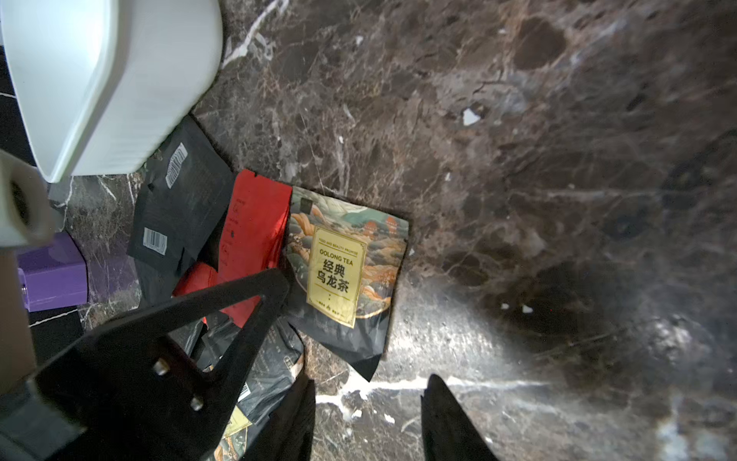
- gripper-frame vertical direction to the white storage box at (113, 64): Up.
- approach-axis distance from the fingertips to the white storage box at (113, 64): 95mm.
